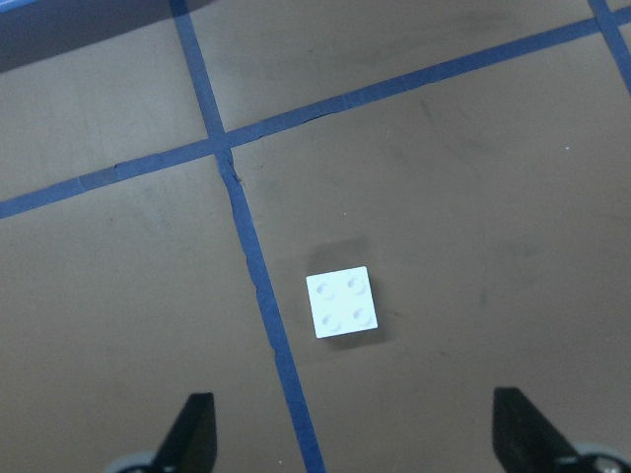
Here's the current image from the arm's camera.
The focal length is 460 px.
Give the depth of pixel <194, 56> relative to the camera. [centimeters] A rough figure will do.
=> 27 cm
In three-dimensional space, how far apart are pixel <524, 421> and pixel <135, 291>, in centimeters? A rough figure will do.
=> 21 cm
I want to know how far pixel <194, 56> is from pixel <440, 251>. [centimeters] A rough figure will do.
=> 18 cm
